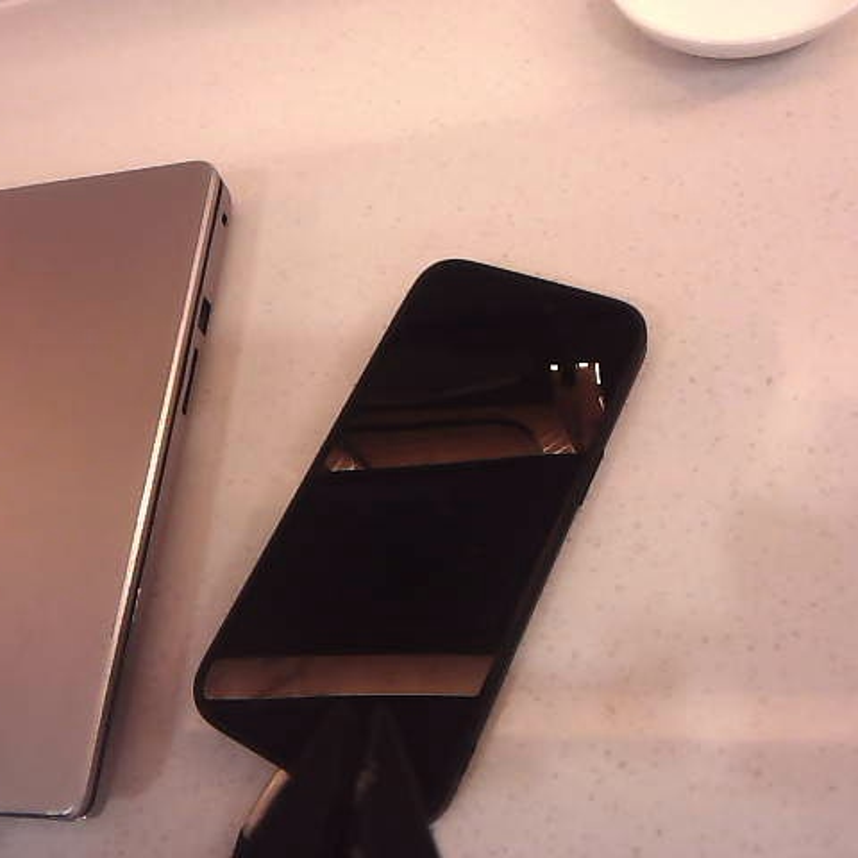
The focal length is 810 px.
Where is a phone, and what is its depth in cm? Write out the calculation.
Location: (429, 535)
Endpoints: (339, 704), (528, 275)
Apparent size = sqrt((528 - 339)^2 + (704 - 275)^2) = 469 px
Actual size ≈ 14.4 cm
Depth = focal length * actual size / apparent size = 810 * 14.4 / 469 = 24.9 cm
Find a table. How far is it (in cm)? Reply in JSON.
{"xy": [824, 465], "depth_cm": 22.9}
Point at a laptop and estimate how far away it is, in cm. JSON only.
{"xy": [18, 465], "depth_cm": 26.7}
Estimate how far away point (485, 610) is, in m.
0.22
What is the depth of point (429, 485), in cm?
24.2
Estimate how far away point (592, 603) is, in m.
0.23
